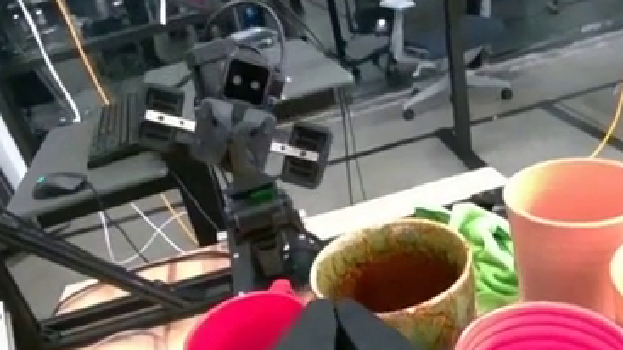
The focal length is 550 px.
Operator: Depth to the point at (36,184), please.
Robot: around 117.8 cm
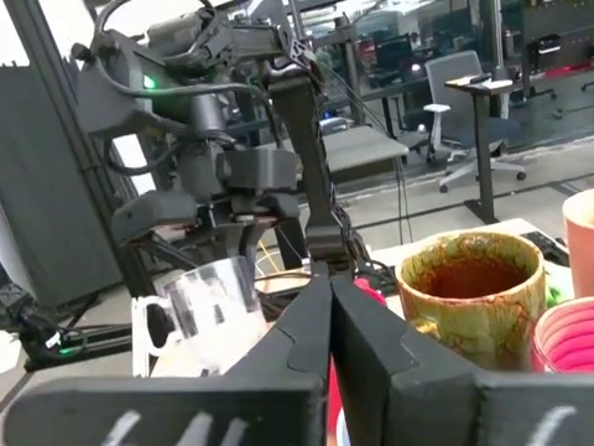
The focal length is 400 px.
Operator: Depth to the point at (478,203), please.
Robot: around 298.8 cm
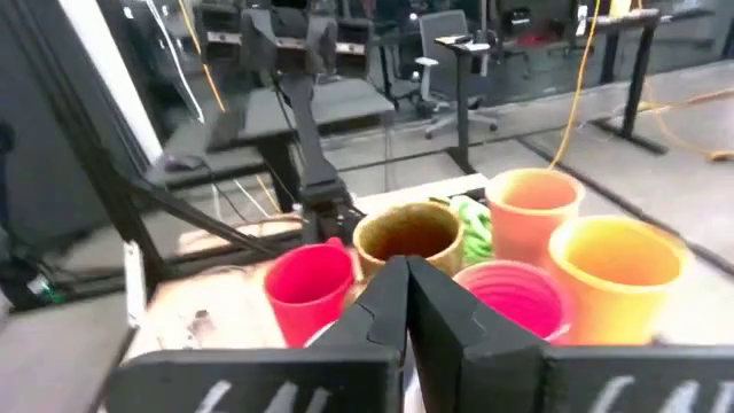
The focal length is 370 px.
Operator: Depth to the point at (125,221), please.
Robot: around 68.1 cm
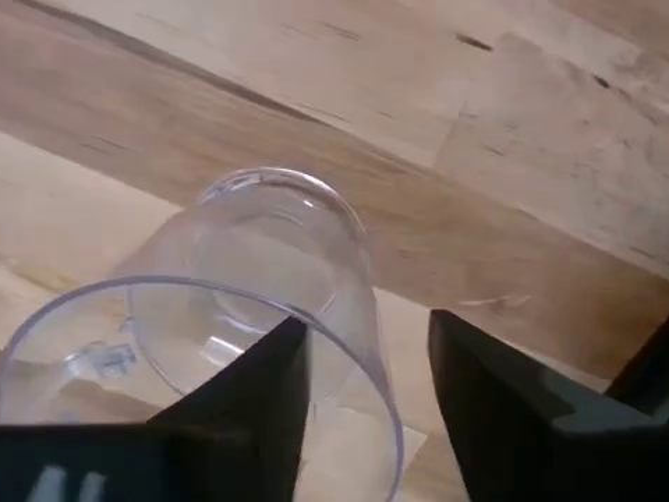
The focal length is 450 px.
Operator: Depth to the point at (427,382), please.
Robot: around 17.0 cm
